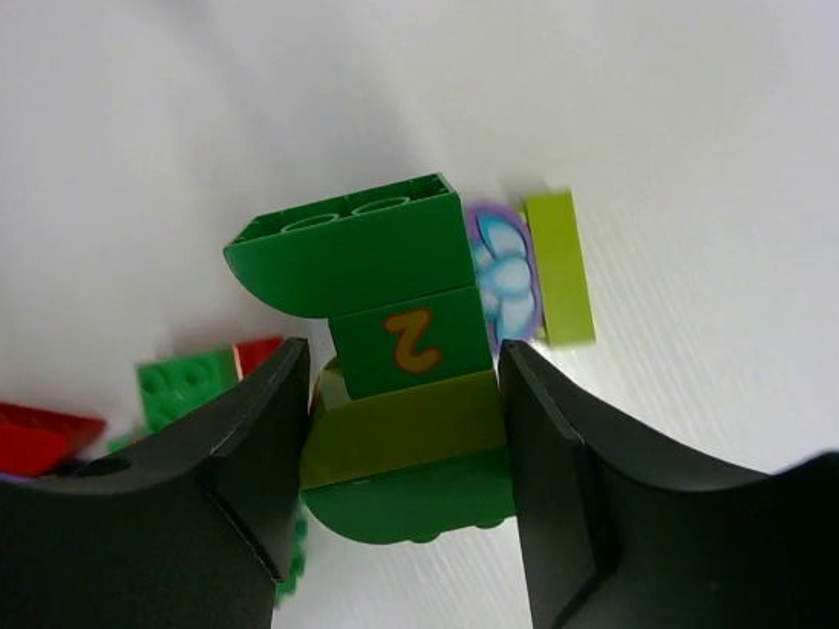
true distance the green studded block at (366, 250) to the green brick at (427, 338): 2 cm
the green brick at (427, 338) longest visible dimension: 3 cm
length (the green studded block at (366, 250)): 5 cm
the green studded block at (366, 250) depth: 12 cm
